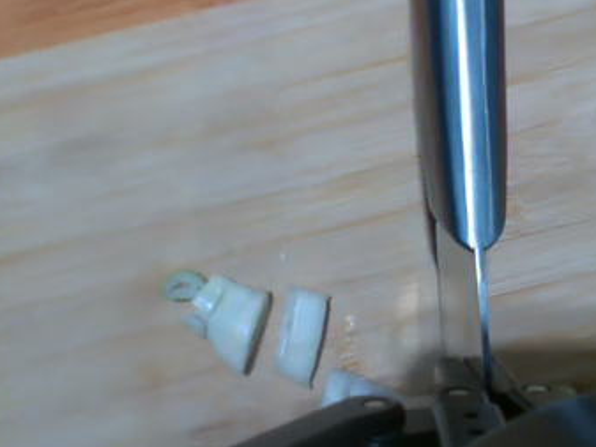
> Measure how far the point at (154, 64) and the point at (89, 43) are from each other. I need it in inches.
approx. 1.0 in
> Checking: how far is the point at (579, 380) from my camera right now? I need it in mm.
approx. 288 mm
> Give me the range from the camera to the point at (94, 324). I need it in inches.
approx. 11.8 in
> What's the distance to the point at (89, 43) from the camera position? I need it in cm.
approx. 30.4 cm
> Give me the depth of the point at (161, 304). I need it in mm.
approx. 298 mm
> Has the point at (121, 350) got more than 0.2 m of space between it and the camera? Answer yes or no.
yes
